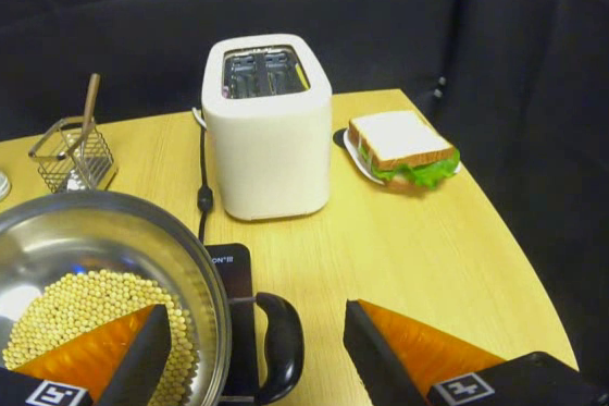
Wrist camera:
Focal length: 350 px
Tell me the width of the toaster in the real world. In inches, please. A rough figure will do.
5 inches
